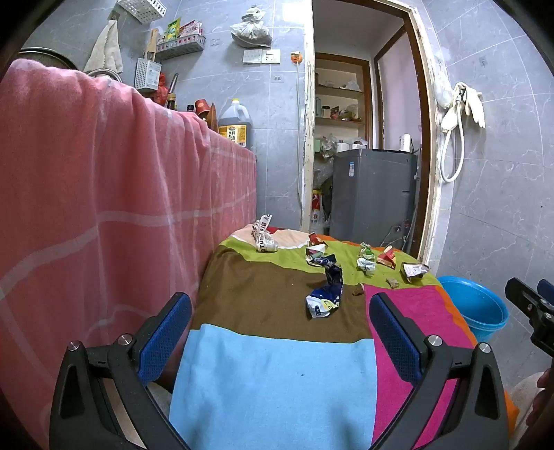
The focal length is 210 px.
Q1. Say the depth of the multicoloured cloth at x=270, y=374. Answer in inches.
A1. 6.8 inches

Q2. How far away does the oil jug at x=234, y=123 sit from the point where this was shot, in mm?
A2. 760 millimetres

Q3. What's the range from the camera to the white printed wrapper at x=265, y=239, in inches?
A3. 16.0 inches

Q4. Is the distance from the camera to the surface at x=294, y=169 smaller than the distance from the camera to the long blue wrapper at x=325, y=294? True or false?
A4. false

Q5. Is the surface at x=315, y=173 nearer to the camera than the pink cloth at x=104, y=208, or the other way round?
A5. the pink cloth at x=104, y=208

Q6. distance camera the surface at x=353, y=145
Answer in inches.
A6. 79.6 inches

